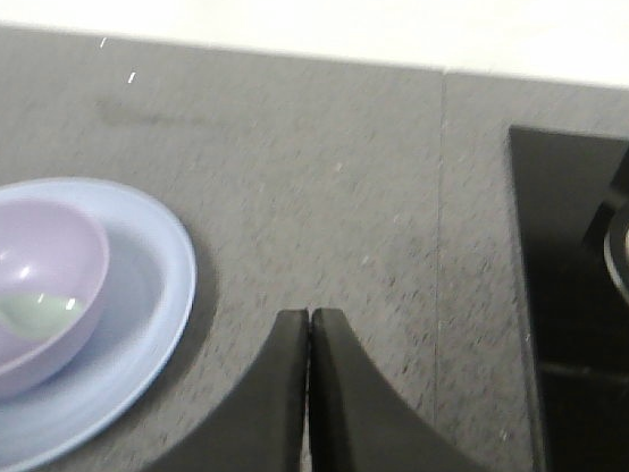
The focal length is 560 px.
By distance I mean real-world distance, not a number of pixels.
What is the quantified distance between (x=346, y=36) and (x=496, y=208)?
277 mm

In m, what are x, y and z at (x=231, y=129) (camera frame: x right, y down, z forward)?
(-0.081, -0.103, 0.542)

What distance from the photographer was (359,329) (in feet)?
1.230

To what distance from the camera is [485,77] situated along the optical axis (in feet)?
2.019

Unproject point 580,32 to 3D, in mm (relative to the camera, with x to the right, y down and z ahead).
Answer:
(274, -210, 575)

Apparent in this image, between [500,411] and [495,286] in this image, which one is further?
[495,286]

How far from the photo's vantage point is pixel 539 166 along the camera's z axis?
0.498 metres

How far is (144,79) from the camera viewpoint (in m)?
0.610

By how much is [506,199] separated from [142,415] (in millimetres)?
326

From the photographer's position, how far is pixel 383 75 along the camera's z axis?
61.7 centimetres

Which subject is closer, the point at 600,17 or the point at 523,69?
the point at 600,17

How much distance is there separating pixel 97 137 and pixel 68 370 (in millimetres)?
265

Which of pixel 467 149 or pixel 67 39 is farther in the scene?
pixel 67 39

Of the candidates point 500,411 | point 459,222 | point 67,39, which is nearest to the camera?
point 500,411

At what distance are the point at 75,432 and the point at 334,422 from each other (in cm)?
26.7

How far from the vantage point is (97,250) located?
35.4cm

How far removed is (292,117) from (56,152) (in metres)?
0.223

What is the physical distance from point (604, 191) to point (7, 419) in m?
0.463

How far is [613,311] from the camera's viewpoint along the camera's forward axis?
0.383 m

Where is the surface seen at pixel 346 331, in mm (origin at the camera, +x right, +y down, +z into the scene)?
(6, 18, 106)

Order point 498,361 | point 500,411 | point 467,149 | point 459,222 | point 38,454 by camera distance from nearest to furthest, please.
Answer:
point 38,454 < point 500,411 < point 498,361 < point 459,222 < point 467,149

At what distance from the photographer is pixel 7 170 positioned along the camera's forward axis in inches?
19.61

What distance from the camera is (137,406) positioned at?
0.332 meters
